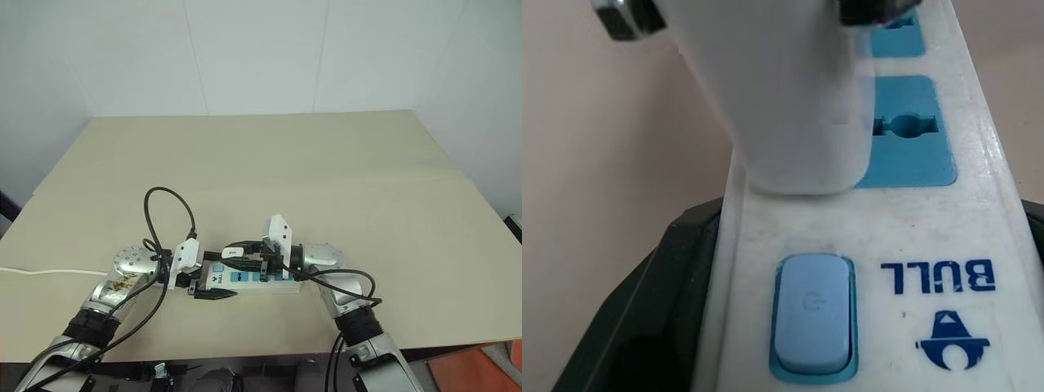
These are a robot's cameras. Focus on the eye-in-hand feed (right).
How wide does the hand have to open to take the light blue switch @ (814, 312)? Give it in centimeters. 1.1 centimeters.
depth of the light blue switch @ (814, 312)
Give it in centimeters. 6.8 centimeters.
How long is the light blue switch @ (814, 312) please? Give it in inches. 0.7 inches.
